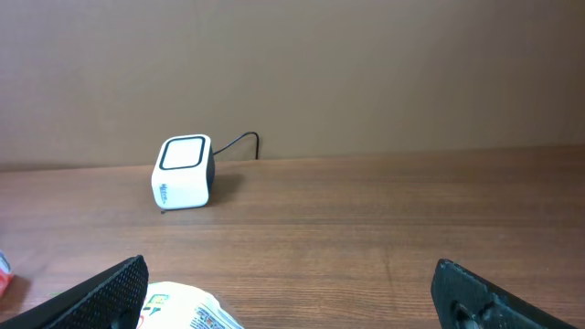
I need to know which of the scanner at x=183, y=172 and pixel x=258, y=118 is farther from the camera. Pixel x=258, y=118.
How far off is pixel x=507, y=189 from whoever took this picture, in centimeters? 45.9 centimeters.
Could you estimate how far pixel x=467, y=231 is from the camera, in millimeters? 380 millimeters.
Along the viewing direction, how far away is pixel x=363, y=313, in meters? 0.287 meters.
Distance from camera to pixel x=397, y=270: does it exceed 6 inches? Yes.
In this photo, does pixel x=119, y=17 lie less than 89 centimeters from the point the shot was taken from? Yes.
